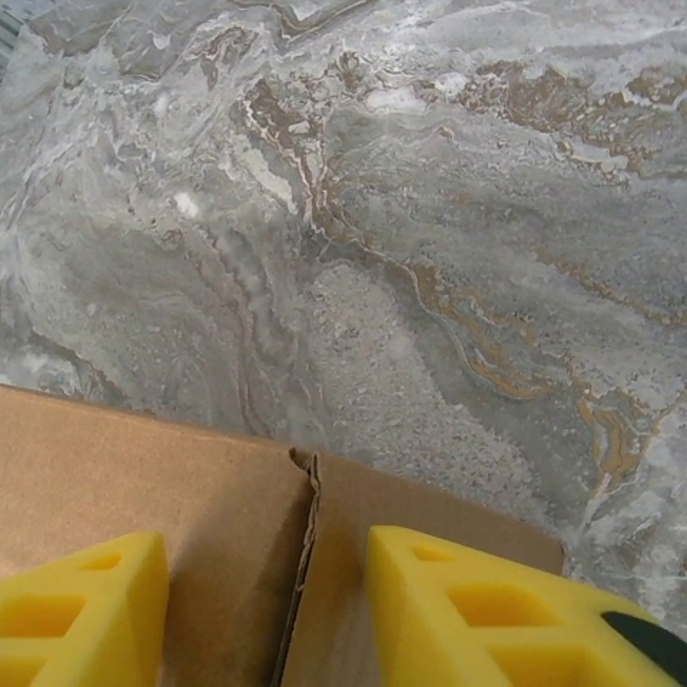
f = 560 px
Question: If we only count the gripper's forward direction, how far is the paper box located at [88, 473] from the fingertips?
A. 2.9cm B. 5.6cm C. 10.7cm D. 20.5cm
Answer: A

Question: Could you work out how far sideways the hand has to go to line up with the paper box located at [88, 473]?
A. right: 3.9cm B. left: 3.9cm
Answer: B

